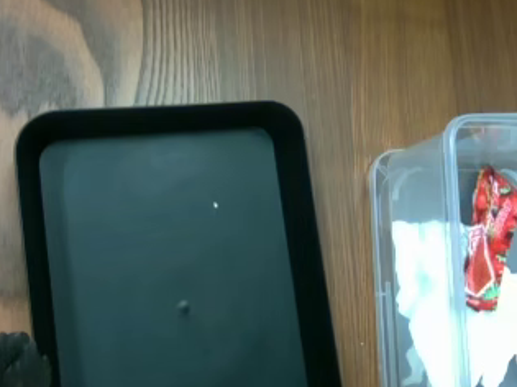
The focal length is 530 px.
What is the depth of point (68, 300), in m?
0.346
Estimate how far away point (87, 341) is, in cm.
34.7
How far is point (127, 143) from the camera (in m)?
0.375
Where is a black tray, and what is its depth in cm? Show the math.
Location: (166, 205)
Endpoints: (32, 306), (322, 275)
Size in pixels = √((322 − 32)² + (306 − 275)²) = 292 px
Physical size ≈ 19.8 cm
Depth = focal length × physical size / size in pixels = 530 × 19.8 / 292 = 35.9 cm
